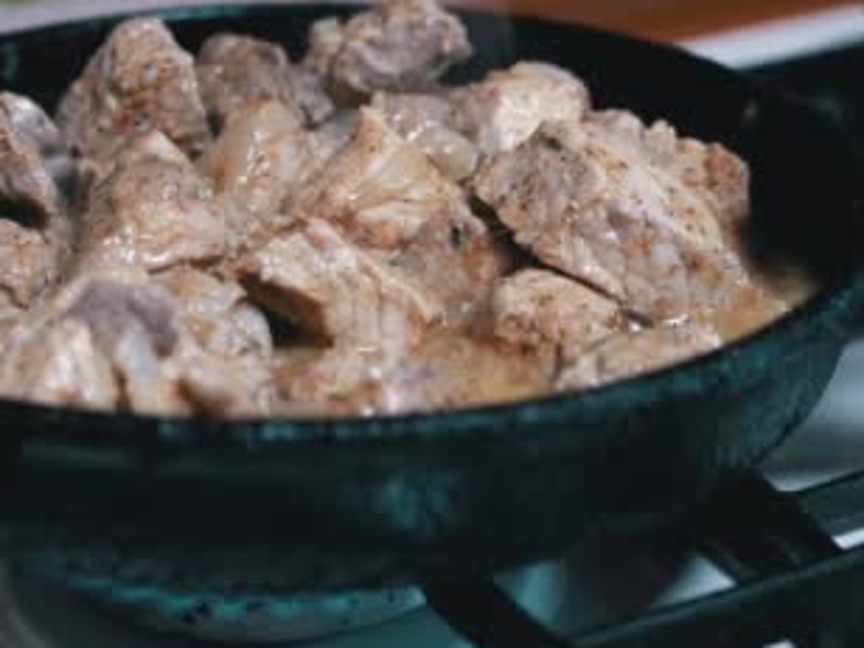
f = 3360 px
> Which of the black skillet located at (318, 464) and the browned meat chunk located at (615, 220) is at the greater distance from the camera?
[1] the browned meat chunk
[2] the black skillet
1
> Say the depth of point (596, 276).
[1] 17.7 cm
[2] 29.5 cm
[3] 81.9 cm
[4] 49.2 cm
3
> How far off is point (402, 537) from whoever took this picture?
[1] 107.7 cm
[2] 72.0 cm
2
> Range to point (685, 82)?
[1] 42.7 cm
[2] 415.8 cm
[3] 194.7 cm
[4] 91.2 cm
4
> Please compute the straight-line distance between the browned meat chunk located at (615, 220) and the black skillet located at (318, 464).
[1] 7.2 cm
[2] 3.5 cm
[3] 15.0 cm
3
